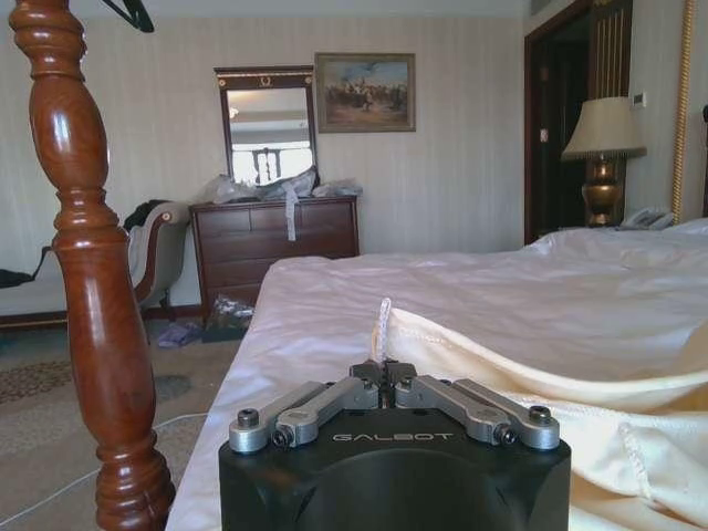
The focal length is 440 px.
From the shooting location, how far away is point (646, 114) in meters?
2.47

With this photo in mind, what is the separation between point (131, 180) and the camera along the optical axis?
11.060 feet

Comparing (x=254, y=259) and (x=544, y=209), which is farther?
(x=544, y=209)

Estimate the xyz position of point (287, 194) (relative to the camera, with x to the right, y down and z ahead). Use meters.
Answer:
(-0.488, -0.546, 3.071)

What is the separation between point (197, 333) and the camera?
2.97 m

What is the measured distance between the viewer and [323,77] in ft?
11.36

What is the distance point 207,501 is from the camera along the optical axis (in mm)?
340

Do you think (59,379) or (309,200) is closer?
(59,379)

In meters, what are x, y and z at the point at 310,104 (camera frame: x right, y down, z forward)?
(-0.366, -1.325, 3.448)

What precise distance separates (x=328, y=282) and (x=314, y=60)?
109.93 inches

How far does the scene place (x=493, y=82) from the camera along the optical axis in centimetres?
367.9

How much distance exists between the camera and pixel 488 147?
3757mm

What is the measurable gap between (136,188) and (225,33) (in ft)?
4.51

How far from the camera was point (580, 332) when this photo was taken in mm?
724

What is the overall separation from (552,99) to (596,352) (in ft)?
11.75

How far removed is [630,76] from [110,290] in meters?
3.03

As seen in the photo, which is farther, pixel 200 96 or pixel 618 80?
pixel 200 96

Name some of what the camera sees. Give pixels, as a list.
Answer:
- clothes [520, 371]
